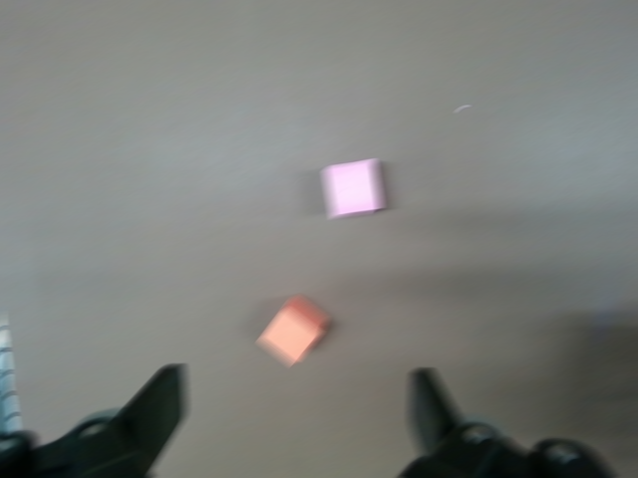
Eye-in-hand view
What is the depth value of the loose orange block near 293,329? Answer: 0.520 metres.
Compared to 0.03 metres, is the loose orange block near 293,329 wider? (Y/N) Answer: Y.
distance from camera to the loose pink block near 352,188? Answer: 0.485 metres.
